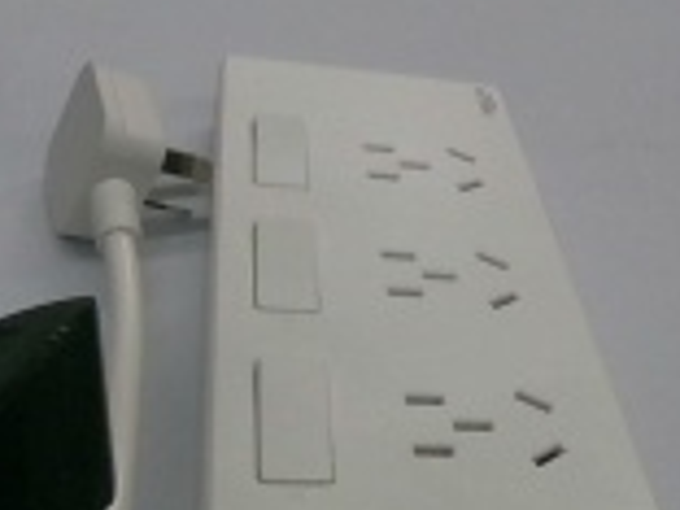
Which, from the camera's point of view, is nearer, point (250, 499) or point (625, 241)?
point (250, 499)

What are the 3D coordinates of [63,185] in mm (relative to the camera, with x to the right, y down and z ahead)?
(-68, -17, 237)

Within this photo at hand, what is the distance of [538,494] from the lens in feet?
0.564

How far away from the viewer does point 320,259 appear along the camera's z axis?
21.3 cm

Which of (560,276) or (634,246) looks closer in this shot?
(560,276)

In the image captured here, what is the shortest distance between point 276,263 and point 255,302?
0.044ft

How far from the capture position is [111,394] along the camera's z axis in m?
0.182

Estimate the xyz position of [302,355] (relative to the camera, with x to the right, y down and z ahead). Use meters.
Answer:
(-0.007, 0.020, 0.189)

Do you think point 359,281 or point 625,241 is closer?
point 359,281

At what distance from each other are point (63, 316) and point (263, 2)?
0.955ft

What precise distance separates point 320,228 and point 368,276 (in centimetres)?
1.8

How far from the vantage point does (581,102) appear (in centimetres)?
34.6

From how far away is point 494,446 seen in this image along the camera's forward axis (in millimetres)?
179

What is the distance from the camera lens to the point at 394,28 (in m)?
0.367

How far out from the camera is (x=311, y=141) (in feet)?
0.819

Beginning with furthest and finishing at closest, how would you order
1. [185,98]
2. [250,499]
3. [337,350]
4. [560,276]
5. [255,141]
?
[185,98] → [255,141] → [560,276] → [337,350] → [250,499]

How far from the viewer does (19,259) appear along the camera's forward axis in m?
0.235

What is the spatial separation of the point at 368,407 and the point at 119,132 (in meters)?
0.090

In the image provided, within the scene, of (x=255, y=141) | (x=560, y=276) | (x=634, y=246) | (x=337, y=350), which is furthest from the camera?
(x=634, y=246)

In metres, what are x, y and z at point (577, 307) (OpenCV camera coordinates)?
(0.055, 0.012, 0.216)

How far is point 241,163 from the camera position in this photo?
23.7cm

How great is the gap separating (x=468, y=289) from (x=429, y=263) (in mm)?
11
